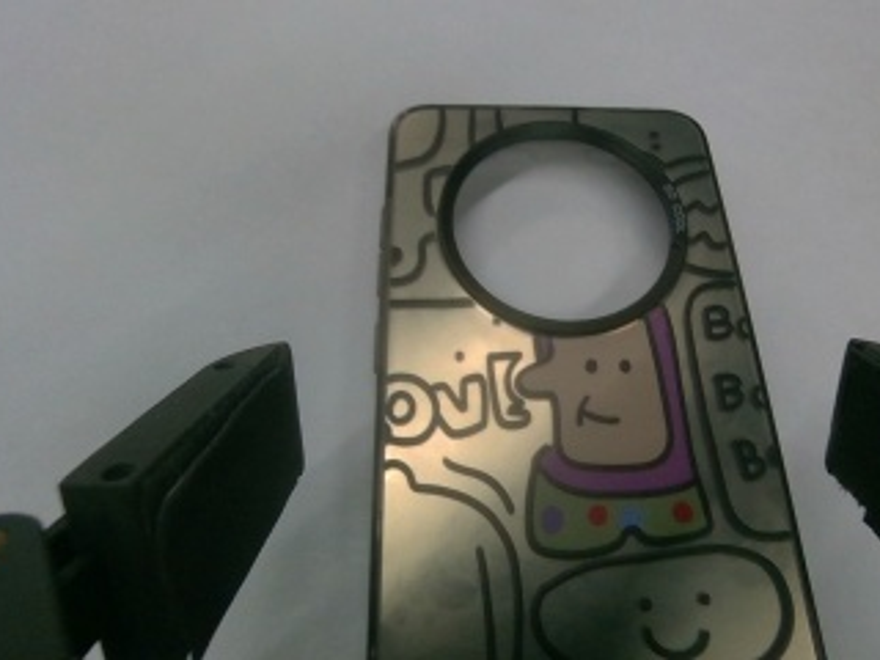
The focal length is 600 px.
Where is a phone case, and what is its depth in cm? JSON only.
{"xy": [587, 537], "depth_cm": 10.8}
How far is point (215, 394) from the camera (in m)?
0.075
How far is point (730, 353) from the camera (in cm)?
12.4
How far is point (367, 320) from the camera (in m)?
0.137
